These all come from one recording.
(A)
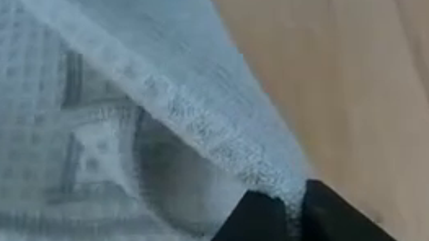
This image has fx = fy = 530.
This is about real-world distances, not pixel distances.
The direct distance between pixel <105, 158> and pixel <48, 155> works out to 2cm.
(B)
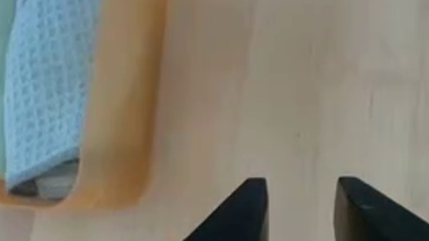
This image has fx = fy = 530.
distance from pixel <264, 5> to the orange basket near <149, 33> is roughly 7cm
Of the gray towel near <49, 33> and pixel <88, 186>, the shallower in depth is pixel <88, 186>.
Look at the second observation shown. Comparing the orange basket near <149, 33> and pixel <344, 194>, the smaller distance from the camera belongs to pixel <344, 194>.
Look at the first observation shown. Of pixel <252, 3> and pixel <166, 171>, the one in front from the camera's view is pixel <166, 171>.
